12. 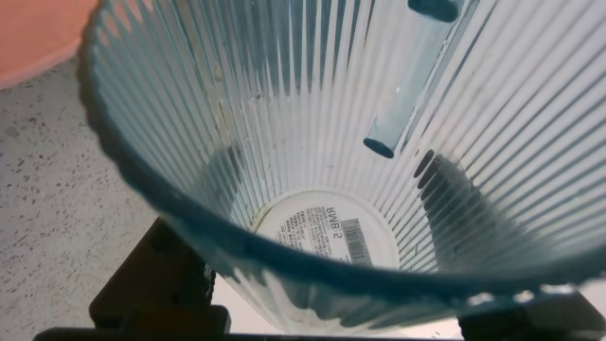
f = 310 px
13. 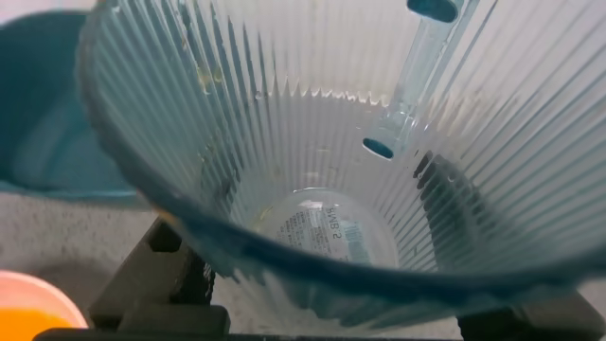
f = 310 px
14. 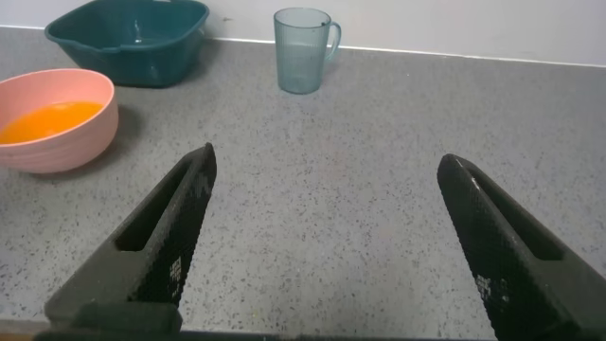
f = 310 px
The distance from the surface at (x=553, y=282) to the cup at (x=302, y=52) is 42.9 centimeters.
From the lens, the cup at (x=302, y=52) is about 44.5 centimeters away.
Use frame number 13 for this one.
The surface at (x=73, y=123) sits 32.1 centimeters from the camera.
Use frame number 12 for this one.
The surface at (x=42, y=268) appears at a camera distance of 22.0 centimeters.
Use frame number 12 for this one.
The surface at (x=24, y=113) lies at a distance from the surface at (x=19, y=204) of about 5.8 centimeters.
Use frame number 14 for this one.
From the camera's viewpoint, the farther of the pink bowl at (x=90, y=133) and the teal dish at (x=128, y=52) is the teal dish.
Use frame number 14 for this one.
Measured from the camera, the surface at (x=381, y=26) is 60.4 centimeters away.
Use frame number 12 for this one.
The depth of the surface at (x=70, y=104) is 17.6 centimeters.
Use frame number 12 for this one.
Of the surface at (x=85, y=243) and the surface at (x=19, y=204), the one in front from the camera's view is the surface at (x=19, y=204).
